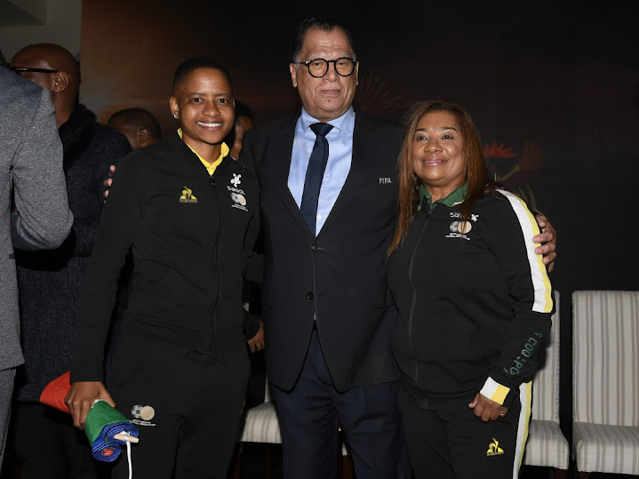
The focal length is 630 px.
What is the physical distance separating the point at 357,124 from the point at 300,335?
0.75 m

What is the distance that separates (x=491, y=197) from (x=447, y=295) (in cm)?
33

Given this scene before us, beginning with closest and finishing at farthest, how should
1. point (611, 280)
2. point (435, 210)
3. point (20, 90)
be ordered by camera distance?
point (20, 90)
point (435, 210)
point (611, 280)

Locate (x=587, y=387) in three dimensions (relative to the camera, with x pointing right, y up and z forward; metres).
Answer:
(1.30, -0.72, 3.06)

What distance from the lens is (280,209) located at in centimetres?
208

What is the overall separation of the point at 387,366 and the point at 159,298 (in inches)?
30.1

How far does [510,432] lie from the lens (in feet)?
6.13

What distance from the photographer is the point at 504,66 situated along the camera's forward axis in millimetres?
4604

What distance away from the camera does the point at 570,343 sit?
4416mm

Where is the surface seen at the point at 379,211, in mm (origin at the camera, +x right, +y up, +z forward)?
(198, 90, 2068)

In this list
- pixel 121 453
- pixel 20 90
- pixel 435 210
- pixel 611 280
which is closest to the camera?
pixel 20 90

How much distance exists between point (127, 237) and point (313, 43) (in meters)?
0.92

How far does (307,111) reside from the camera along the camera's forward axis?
2.21 meters

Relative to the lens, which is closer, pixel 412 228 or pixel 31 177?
pixel 31 177

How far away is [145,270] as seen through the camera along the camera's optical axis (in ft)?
5.99

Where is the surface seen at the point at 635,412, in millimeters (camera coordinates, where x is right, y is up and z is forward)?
(1495, -819, 2986)

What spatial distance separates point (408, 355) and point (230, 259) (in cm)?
62

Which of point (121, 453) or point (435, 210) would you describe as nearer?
point (121, 453)

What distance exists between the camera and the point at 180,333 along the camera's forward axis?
5.88 ft

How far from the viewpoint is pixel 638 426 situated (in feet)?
9.76

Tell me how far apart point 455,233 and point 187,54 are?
3.71 meters

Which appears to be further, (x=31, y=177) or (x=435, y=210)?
(x=435, y=210)

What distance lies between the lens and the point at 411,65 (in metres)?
4.70
